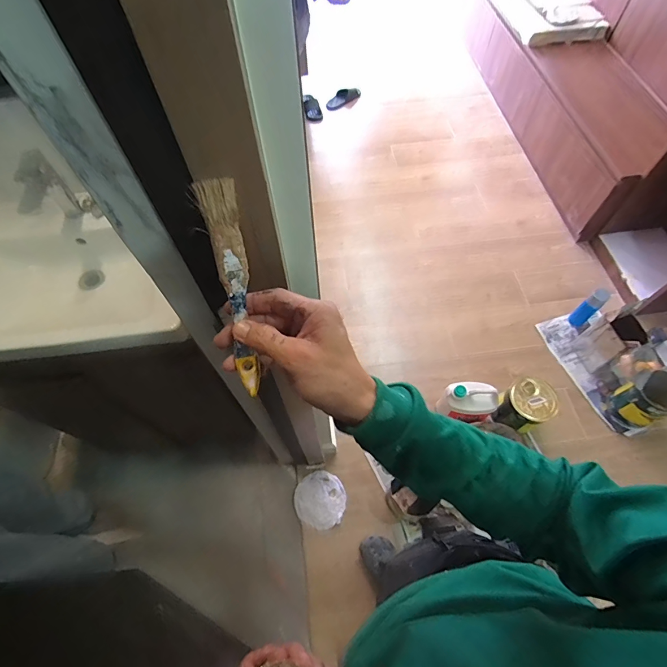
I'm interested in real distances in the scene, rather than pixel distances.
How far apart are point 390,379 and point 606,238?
1.34 metres

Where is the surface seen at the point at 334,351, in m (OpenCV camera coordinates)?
(0.001, 0.014, 0.297)

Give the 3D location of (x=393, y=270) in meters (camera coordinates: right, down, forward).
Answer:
(0.315, -0.329, 2.005)

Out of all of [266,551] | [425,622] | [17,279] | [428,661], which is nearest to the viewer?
[428,661]

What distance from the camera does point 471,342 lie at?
171.3cm

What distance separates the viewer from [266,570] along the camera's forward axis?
53.73 inches

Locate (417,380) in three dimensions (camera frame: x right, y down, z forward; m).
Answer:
(0.381, 0.212, 1.743)

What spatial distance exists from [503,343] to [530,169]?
48.67 inches

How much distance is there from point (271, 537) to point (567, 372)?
1395mm

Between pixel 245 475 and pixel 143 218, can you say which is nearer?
pixel 143 218

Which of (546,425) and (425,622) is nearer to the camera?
(425,622)

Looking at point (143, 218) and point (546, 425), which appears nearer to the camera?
point (143, 218)

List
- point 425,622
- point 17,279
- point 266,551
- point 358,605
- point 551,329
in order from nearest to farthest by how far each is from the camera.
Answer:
1. point 425,622
2. point 17,279
3. point 358,605
4. point 266,551
5. point 551,329

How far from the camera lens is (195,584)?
52.65 inches

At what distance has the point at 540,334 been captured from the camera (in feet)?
5.69

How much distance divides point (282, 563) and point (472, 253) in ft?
5.47

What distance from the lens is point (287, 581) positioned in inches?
53.13

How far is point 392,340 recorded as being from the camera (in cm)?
174.3

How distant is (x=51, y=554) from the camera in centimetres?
103.6

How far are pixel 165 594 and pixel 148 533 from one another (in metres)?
0.22

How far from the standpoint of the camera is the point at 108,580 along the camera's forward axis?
1.09 meters

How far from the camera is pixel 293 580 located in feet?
4.43

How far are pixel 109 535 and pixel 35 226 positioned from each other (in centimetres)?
106.6
